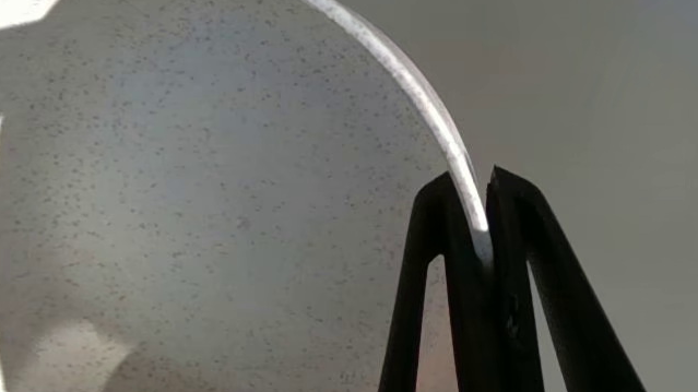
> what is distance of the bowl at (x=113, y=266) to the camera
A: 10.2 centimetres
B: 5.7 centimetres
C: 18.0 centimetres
C
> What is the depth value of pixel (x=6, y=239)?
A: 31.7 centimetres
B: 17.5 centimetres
B
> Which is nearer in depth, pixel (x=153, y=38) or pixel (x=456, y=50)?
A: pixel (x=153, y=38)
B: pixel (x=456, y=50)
A
